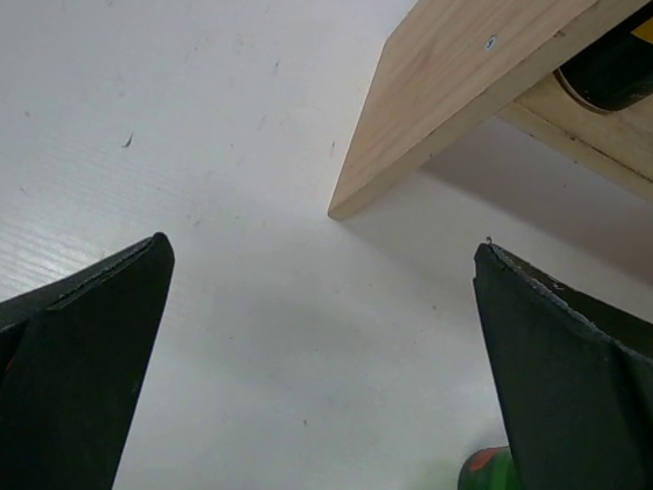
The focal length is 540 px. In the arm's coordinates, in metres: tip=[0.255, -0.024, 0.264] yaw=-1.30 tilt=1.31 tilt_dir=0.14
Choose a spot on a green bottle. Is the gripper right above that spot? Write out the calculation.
Green bottle: pixel (488, 486)
Where the gripper would land: (182, 345)
Offset right in the picture ≈ 0.217 m
Offset up in the picture ≈ -0.089 m
Picture right, in the arm's axes = (cos(yaw), sin(yaw)) = (cos(-1.30), sin(-1.30)) = (0.267, -0.964)
Picture up, in the arm's axes = (-sin(yaw), cos(yaw)) = (0.964, 0.267)
Move = offset right * picture right + offset up * picture up = 0.217 * (0.267, -0.964) + (-0.089) * (0.964, 0.267) = (-0.028, -0.233) m
Target = tip + move = (0.255, -0.024) + (-0.028, -0.233) = (0.227, -0.257) m
Distance to move = sqrt((-0.028)^2 + (-0.233)^2) = 0.235 m
Lined up (within 0.02 m)? 0.235 >= 0.02, so no
